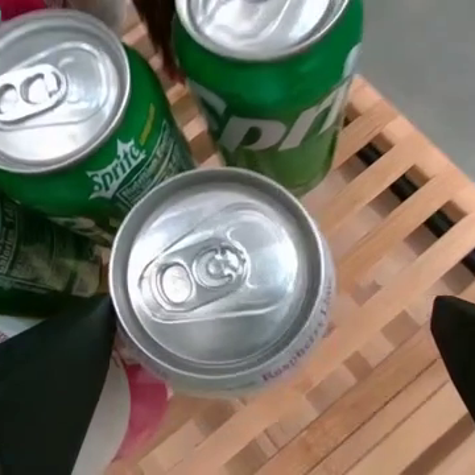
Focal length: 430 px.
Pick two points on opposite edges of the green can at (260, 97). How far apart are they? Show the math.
Physical size ≈ 5.3 cm
Opposite edges: (197, 97), (346, 97)
Size in pixels = 346 − 197 = 149 px
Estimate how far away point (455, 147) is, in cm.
123.4
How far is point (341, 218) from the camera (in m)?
0.234
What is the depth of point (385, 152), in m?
0.241
